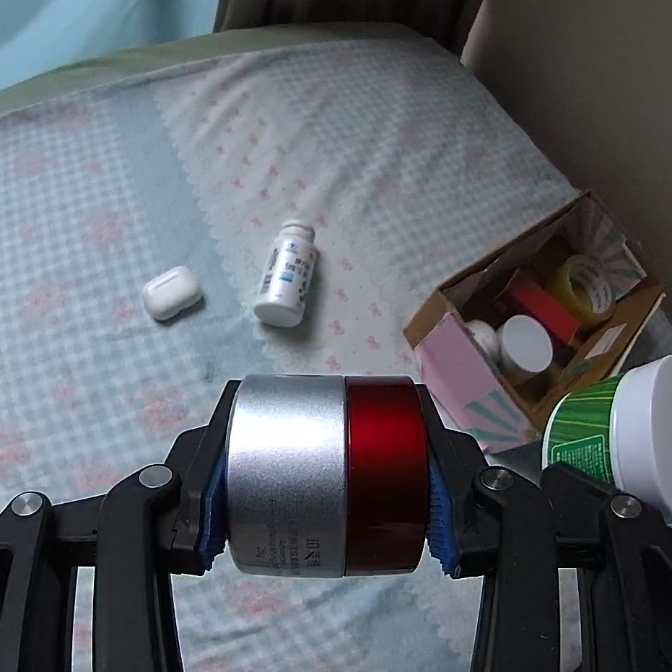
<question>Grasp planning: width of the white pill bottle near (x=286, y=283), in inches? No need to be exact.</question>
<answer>Something like 2 in.</answer>
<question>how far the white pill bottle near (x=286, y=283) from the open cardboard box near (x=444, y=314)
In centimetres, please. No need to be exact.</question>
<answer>The distance is about 15 cm.</answer>
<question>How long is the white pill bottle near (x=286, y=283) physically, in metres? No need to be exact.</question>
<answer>Somewhere around 0.11 m.</answer>
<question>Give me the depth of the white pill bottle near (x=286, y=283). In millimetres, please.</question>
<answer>The white pill bottle near (x=286, y=283) sits about 424 mm away.</answer>
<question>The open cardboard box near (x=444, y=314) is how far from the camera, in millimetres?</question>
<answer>Estimated at 390 mm.</answer>
